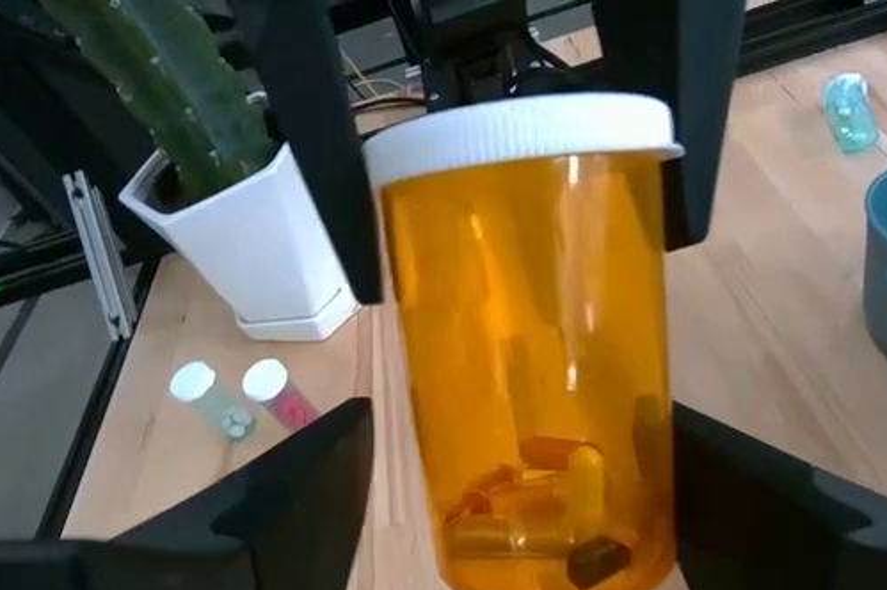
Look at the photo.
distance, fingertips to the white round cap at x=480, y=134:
5.7 cm.
